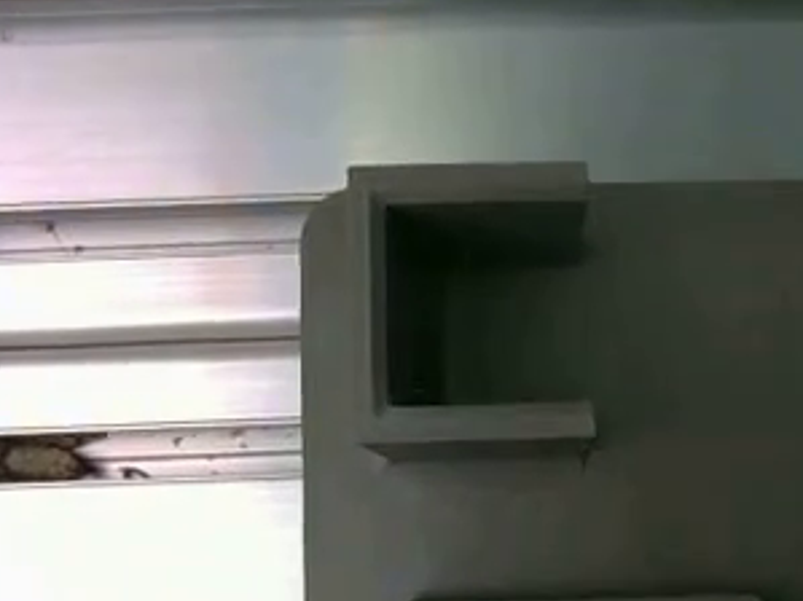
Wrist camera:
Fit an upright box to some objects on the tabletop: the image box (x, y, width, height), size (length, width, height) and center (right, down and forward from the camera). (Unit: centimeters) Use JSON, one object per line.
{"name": "gray plastic fixture", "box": [320, 164, 276, 297], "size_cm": [4.0, 3.3, 4.4], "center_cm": [1.2, 0.6, 16.6]}

